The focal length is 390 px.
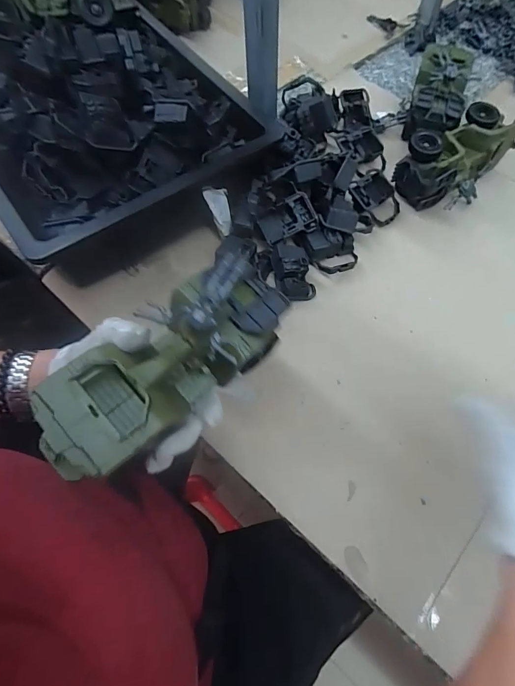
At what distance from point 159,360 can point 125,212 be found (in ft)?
0.651

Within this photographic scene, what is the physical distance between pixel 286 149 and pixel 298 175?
0.262 ft

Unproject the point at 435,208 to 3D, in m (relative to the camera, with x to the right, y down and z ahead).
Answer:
(0.256, -0.192, 0.521)

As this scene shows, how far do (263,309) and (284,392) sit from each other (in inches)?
5.98

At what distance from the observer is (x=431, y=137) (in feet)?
1.564

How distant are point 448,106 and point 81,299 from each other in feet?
1.875

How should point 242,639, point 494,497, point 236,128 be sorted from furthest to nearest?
point 236,128 → point 242,639 → point 494,497

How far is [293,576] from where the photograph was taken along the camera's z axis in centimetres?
43.5

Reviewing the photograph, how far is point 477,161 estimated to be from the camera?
50.8 centimetres

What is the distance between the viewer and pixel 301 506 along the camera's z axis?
14.91 inches

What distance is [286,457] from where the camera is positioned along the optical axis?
15.62 inches

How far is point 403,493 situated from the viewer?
367 millimetres

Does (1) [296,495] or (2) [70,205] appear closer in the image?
(1) [296,495]

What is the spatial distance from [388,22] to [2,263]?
45.87 inches

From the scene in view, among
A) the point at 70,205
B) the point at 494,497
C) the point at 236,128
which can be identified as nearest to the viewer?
the point at 494,497

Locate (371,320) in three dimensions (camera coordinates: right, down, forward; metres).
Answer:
(0.141, -0.027, 0.456)

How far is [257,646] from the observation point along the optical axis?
1.284 ft

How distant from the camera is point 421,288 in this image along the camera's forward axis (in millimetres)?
467

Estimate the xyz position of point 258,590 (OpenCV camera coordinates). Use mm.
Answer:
(4, 268, 426)

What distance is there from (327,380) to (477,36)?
76.0 cm

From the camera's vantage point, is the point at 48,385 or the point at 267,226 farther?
the point at 267,226

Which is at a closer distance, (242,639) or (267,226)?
(242,639)

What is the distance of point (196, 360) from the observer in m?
0.311
